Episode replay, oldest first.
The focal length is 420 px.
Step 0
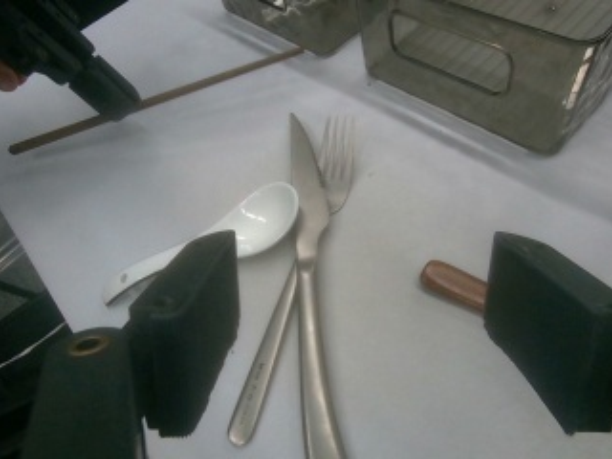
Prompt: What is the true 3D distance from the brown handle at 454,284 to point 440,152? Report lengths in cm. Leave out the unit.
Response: 9.5

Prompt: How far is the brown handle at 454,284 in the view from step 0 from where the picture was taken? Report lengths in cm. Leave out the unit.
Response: 20.5

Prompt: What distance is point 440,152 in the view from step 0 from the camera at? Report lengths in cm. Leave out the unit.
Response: 26.0

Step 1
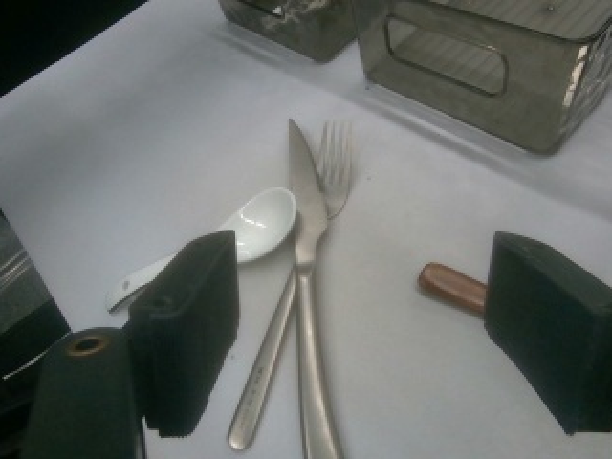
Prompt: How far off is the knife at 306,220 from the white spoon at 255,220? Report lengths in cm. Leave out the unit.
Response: 3.1

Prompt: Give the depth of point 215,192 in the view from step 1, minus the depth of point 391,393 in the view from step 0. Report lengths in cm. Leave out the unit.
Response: 10.1

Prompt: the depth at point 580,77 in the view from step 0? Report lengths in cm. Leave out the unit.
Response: 19.5

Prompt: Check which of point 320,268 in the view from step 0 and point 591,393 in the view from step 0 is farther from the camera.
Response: point 320,268 in the view from step 0

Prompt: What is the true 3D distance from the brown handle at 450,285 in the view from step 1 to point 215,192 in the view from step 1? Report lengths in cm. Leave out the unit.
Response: 17.1

